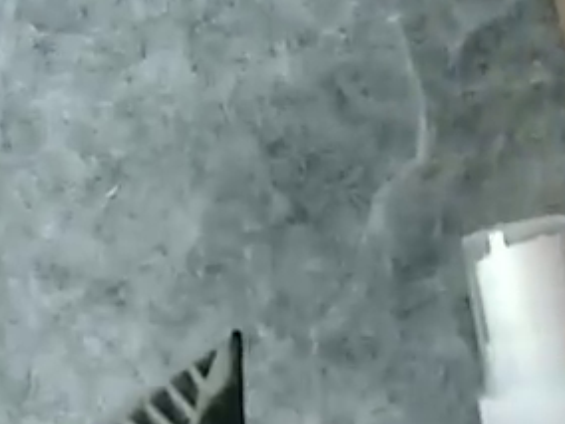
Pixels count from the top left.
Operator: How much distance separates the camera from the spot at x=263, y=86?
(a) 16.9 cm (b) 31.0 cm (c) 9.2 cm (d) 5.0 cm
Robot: a
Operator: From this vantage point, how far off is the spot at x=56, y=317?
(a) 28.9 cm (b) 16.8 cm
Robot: b
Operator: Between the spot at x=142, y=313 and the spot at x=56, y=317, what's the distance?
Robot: 1.6 cm
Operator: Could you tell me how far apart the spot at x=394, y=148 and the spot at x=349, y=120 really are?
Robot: 1.0 cm
